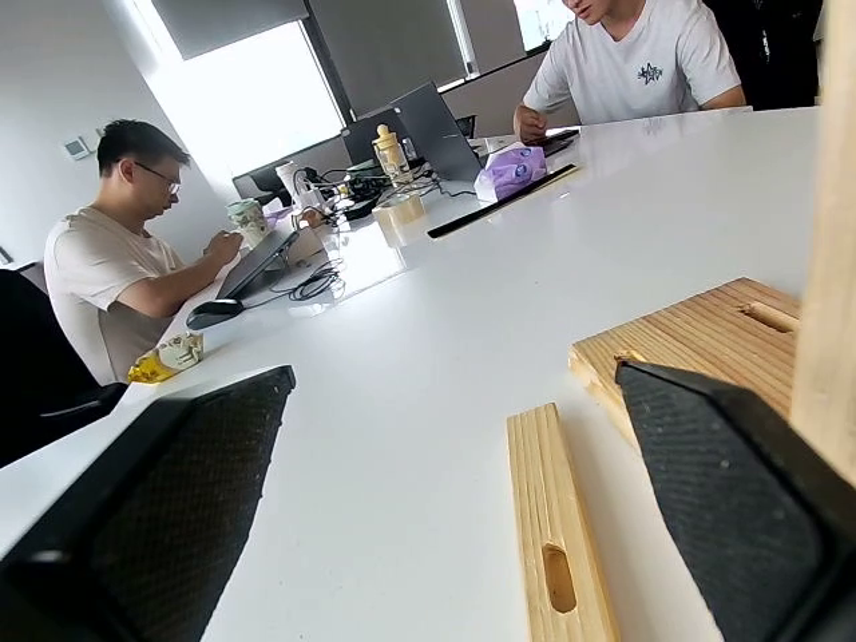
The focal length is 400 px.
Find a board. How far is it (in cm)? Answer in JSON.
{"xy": [569, 607], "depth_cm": 15.4}
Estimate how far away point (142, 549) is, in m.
0.053
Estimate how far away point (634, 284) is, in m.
0.351
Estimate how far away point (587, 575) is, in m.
0.153
